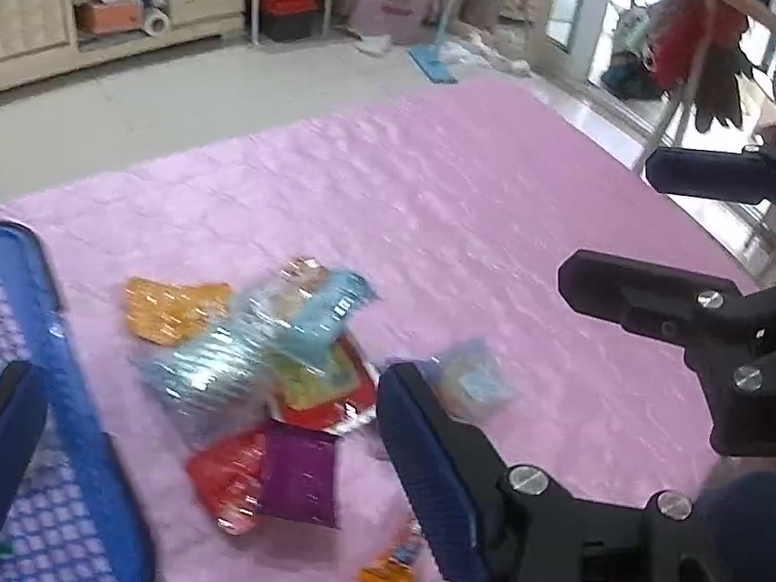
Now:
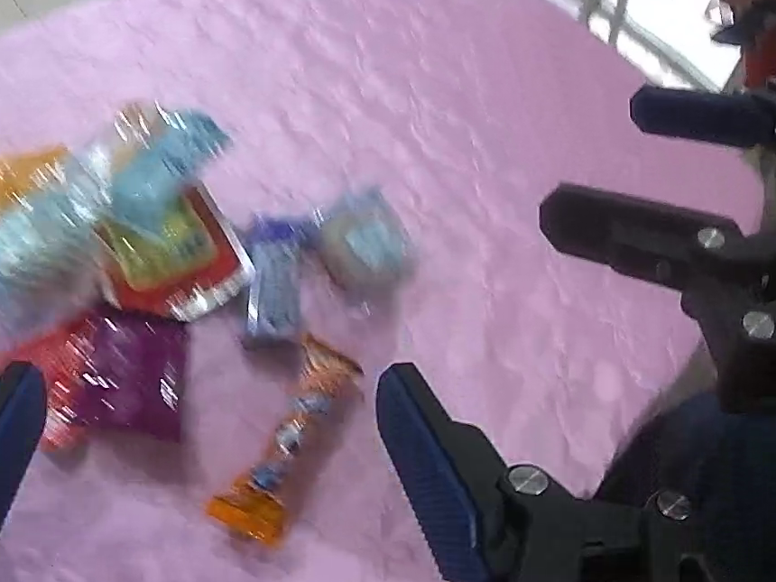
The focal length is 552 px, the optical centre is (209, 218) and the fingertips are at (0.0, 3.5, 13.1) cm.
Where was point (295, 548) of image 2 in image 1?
out of view
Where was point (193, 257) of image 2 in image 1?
[340, 386]
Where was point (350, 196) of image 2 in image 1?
[460, 344]
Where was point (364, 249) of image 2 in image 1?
[472, 388]
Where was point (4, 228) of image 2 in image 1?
[187, 351]
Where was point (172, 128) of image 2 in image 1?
[331, 283]
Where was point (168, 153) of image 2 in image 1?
[327, 304]
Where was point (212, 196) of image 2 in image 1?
[357, 339]
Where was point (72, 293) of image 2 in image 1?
[246, 409]
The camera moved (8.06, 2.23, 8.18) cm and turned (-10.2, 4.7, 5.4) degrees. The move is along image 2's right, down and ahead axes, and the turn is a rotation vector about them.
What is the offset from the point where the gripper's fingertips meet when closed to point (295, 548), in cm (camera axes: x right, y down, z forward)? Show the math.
Match in image 1: out of view, so can't triangulate
Depth by eye ~ 22.2 cm
Right of the camera ~ 4.0 cm
Down from the camera ~ 15.4 cm
From the fingertips = (right, down, depth) - fingertips = (4.0, 15.4, 22.2) - (0.0, 3.5, 13.1) = (4.0, 11.9, 9.1) cm
If I closed now, would that point be between the fingertips? no
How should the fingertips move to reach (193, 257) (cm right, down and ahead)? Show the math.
Match in image 1: (340, 386)
Lens distortion: too large to triangulate
Depth by eye ~ 31.8 cm
Right of the camera = (x - centre x) * depth / focal length = (193 - 209) * 31.8 / 552 = -0.9 cm
Down from the camera = (y - centre y) * depth / focal length = (257 - 218) * 31.8 / 552 = 2.2 cm
From the fingertips = (right, down, depth) - fingertips = (-0.9, 2.2, 31.8) - (0.0, 3.5, 13.1) = (-0.9, -1.3, 18.7) cm
If I closed now, would that point be between the fingertips? no
